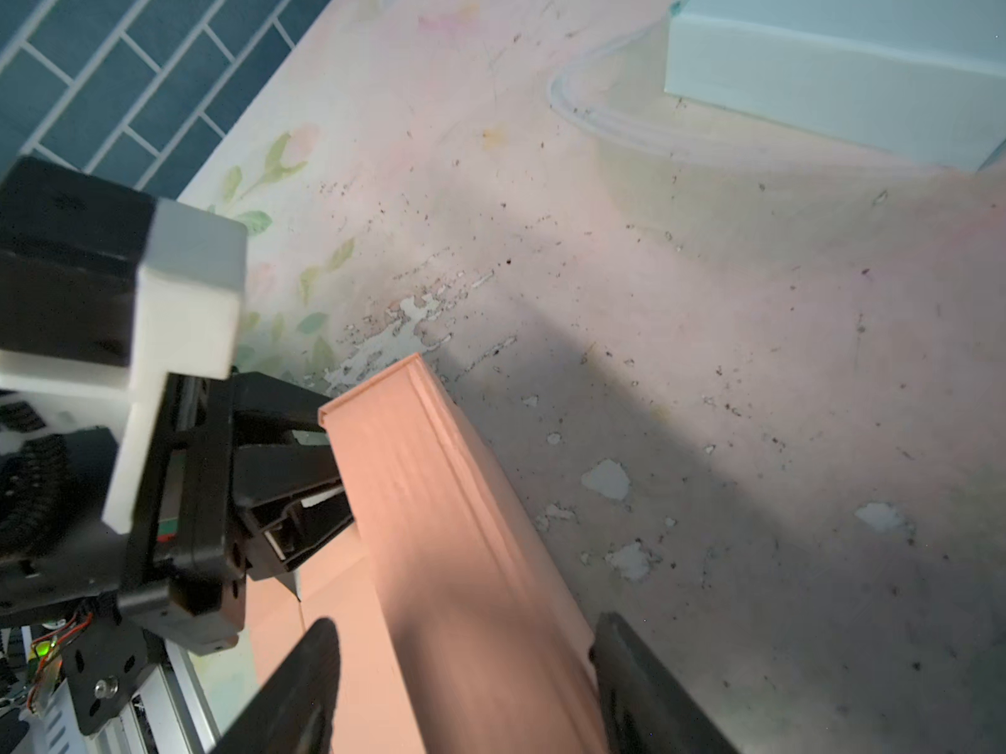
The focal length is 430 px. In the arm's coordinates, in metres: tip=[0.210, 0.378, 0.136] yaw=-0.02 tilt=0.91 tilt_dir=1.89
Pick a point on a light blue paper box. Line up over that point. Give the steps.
Light blue paper box: pixel (921, 80)
Spot straight below the gripper: (470, 632)
Error right in the picture ≈ 0.170 m
Error up in the picture ≈ 0.188 m
Picture right, in the arm's axes = (cos(yaw), sin(yaw)) = (cos(-0.02), sin(-0.02)) = (1.000, -0.020)
Picture up, in the arm's axes = (-sin(yaw), cos(yaw)) = (0.020, 1.000)
Move = error right × picture right + error up × picture up = 0.170 × (1.000, -0.020) + 0.188 × (0.020, 1.000) = (0.174, 0.185) m
Goal = tip + move = (0.210, 0.378) + (0.174, 0.185) = (0.384, 0.563) m
Length of the move = √(0.174² + 0.185²) = 0.254 m
Already lined up (within 0.02 m)? 0.254 ≥ 0.02, so no
